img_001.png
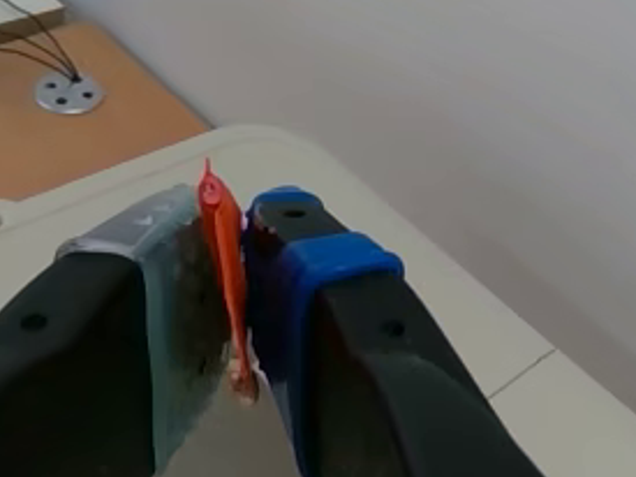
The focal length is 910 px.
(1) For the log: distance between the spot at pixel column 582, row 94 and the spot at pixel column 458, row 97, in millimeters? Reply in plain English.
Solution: My estimate is 111 millimetres.
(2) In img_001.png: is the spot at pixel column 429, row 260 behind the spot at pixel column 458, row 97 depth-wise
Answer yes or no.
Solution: no
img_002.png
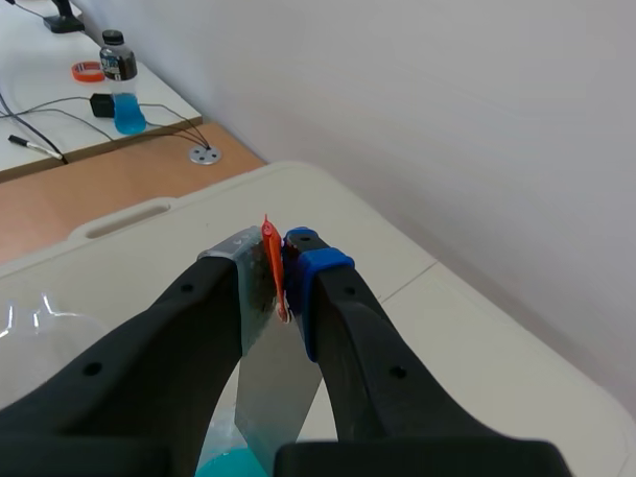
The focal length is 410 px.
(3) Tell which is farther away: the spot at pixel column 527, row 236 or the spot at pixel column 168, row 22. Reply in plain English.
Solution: I think the spot at pixel column 168, row 22.
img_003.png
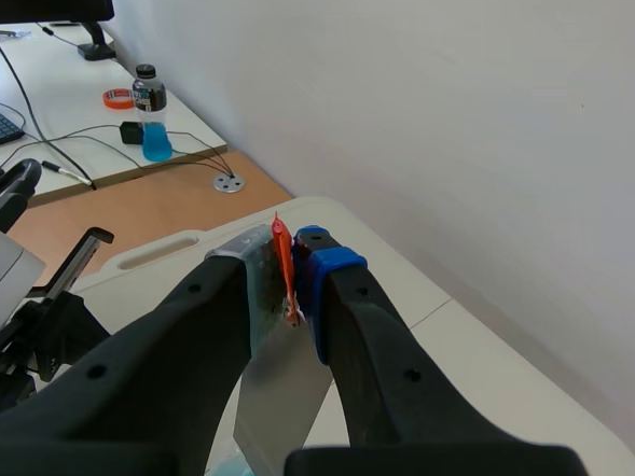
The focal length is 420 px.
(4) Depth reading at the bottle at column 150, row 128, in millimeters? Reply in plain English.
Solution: Depth: 992 millimetres.
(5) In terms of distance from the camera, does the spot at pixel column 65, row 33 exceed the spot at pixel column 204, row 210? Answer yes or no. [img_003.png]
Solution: yes
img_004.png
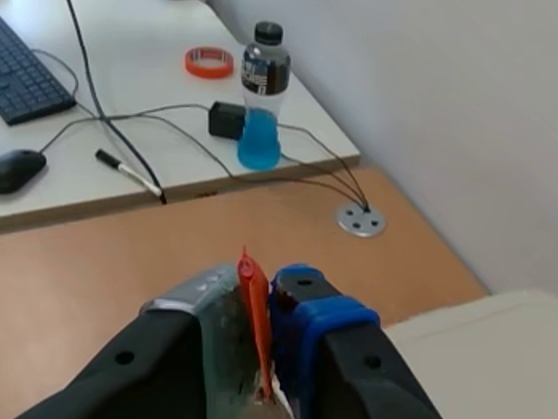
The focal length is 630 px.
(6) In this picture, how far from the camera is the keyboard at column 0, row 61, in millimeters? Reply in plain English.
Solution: I'd estimate 1128 millimetres.
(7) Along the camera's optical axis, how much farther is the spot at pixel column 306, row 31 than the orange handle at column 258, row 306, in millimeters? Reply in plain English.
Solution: 1073 millimetres behind.
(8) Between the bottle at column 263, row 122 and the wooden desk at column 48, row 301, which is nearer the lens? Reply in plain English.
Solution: That's the wooden desk.
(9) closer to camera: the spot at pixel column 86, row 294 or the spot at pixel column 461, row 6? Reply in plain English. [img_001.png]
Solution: The closer one is the spot at pixel column 86, row 294.
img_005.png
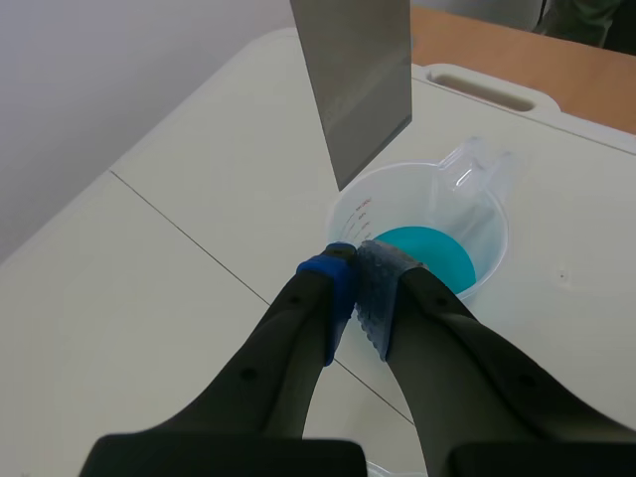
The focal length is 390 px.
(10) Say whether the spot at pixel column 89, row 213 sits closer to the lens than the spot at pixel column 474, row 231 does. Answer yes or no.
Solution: no
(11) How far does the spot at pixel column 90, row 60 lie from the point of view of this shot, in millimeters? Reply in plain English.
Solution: It's about 467 millimetres away.
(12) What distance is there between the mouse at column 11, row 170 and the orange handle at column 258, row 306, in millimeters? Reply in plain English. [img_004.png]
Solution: They're about 862 millimetres apart.
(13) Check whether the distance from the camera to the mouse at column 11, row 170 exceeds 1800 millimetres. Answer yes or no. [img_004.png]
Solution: no
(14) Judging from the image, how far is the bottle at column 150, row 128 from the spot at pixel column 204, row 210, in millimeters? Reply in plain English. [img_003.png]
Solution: Looks like 253 millimetres.
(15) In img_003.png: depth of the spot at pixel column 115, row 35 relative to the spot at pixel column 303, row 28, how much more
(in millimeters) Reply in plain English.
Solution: 761 millimetres behind.
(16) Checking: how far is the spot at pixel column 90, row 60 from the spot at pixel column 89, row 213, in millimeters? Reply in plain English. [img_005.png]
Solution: roughly 211 millimetres
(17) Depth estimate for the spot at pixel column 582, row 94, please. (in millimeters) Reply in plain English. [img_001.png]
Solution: I'd say 616 millimetres.
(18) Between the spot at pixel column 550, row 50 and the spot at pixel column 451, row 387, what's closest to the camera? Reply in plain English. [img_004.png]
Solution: Pretty sure it's the spot at pixel column 451, row 387.
